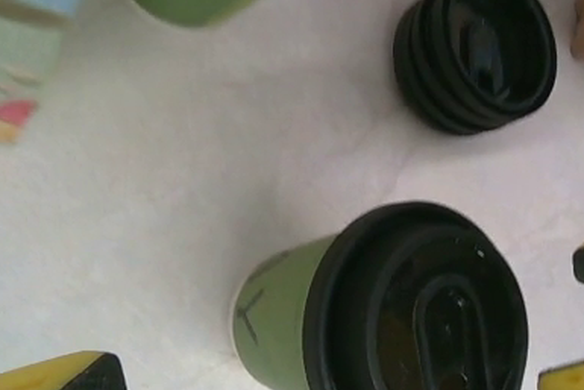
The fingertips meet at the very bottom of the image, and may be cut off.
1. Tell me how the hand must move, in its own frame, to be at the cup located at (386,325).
right: 8 mm / down: 55 mm / forward: 74 mm
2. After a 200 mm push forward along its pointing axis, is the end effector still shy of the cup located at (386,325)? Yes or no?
no
